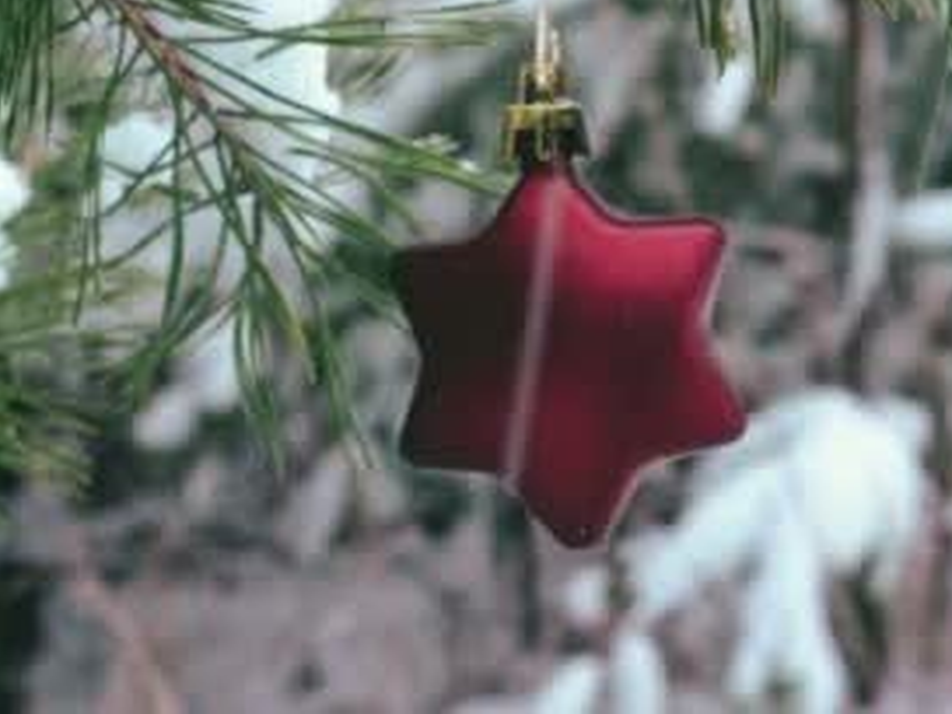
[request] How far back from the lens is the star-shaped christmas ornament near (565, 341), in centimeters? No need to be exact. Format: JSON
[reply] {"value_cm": 55}
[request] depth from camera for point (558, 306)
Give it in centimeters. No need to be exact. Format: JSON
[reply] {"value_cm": 55}
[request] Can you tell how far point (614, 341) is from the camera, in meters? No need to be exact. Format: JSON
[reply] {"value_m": 0.55}
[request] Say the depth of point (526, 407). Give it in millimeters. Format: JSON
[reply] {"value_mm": 548}
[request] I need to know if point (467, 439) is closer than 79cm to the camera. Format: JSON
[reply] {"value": true}
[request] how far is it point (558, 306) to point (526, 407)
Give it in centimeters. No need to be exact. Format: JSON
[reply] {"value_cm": 2}
